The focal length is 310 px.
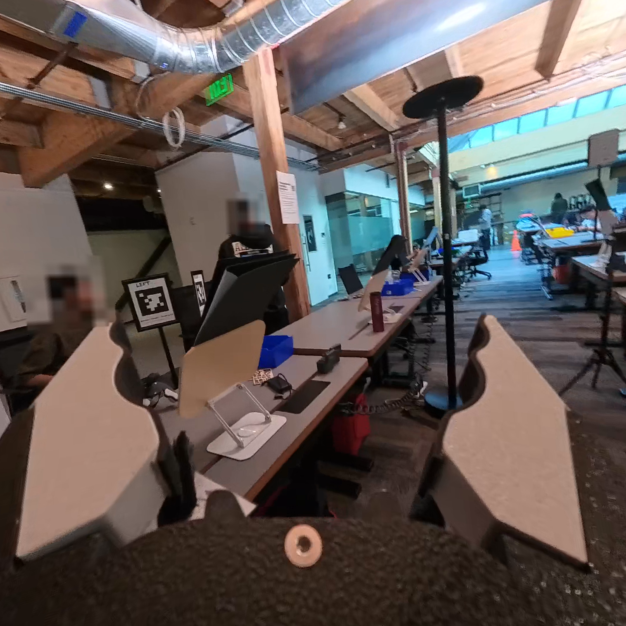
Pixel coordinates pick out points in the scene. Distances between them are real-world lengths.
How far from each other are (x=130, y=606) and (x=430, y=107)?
2294mm

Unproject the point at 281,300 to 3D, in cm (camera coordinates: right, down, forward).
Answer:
(-26.5, -8.4, 250.0)

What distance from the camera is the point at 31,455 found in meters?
0.063

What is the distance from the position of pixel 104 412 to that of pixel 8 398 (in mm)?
2313

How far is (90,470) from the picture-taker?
6.0 centimetres

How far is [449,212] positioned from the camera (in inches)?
76.33

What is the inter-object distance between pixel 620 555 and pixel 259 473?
2.721 feet

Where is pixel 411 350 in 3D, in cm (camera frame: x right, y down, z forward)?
(91.5, 36.5, 296.1)

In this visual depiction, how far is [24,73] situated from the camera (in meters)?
2.855

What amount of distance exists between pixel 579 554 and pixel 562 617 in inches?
0.48

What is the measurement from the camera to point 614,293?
1.863 meters

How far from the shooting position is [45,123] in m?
4.191

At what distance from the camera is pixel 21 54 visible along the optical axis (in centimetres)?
285.6

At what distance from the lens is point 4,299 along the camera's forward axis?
4516 millimetres

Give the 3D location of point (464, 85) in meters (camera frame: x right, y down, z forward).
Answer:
(0.768, -1.156, 1.705)

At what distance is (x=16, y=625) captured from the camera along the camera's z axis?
1.58 inches

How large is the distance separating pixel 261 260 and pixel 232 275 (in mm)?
123

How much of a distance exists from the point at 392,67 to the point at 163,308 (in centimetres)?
235.5
